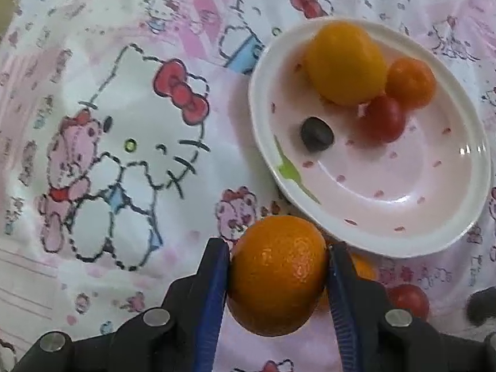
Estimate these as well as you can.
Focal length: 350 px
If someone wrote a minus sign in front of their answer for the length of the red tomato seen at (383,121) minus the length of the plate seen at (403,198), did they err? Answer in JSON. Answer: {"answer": "no"}
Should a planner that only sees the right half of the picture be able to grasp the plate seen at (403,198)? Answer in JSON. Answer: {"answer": "yes"}
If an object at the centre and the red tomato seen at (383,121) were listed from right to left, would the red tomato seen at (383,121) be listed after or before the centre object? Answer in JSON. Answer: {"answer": "before"}
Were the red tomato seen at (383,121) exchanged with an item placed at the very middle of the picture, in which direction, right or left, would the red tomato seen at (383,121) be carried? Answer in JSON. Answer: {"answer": "left"}
